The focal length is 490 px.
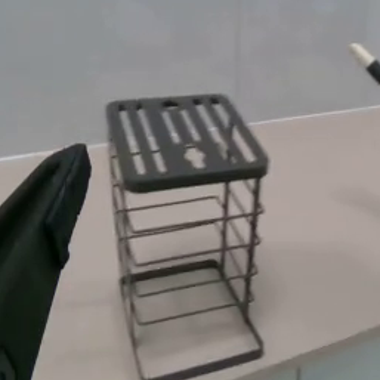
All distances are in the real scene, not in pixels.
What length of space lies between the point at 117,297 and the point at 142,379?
0.412ft

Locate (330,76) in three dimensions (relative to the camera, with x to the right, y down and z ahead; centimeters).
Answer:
(31.8, -25.8, 106.3)

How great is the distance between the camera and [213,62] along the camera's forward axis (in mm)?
953

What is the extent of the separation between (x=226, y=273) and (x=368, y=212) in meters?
0.26

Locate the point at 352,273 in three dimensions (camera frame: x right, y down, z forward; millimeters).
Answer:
(194, 100, 558)

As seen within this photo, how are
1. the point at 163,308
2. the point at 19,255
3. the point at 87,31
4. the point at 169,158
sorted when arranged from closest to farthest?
the point at 19,255 → the point at 169,158 → the point at 163,308 → the point at 87,31

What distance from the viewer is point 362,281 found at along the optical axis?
546 mm

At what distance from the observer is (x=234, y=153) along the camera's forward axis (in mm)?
386

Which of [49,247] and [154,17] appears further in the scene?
[154,17]

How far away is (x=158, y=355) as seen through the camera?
0.46 m

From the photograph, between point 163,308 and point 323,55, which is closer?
point 163,308

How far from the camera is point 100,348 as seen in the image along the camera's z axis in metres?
0.47

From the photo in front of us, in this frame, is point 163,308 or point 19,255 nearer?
point 19,255

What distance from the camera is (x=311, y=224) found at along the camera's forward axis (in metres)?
0.67

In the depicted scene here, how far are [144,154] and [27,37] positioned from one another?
554mm

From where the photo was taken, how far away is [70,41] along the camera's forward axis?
84.9 centimetres

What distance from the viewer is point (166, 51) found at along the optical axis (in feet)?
2.99

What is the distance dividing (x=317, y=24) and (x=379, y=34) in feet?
0.57

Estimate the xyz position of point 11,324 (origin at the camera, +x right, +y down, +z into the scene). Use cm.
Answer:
(-3.1, 2.3, 8.7)

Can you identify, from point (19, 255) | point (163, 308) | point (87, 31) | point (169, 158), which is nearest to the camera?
point (19, 255)

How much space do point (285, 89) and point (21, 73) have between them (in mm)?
533

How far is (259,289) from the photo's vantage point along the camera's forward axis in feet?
1.77

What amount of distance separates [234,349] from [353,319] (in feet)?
0.43
